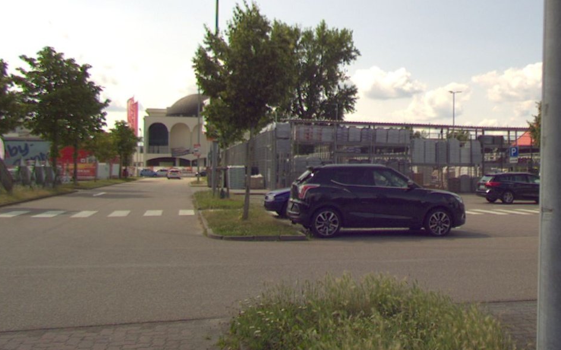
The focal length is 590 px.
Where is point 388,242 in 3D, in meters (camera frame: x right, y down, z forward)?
(2.28, 1.38, 12.26)

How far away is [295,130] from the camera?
39.5m

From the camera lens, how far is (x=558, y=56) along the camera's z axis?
2240 millimetres

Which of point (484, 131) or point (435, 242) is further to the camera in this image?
point (484, 131)

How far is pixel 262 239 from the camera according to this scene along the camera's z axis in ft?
39.7

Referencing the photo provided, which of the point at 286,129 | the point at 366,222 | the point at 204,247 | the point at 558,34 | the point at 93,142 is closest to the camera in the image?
the point at 558,34

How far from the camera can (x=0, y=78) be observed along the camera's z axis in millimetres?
22504

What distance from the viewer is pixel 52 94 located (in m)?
34.4

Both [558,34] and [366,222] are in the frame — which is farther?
[366,222]

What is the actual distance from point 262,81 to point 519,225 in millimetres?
8588

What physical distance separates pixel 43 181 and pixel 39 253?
73.1 feet

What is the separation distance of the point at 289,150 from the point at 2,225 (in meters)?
29.1

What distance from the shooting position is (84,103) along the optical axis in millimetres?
35788

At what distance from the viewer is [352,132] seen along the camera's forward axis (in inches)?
1572

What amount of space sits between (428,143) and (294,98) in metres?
26.4

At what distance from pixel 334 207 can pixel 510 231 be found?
5402mm

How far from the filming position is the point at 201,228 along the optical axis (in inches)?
604

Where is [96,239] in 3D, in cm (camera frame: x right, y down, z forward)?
(-372, 127, 1308)

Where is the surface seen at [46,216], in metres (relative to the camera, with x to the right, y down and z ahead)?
(-7.15, 1.21, 19.86)

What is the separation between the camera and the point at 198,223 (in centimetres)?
1701

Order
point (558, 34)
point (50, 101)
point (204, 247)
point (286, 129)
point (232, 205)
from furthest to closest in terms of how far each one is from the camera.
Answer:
point (286, 129) > point (50, 101) > point (232, 205) > point (204, 247) > point (558, 34)

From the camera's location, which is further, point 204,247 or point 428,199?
point 428,199

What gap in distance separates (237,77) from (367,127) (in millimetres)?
26193
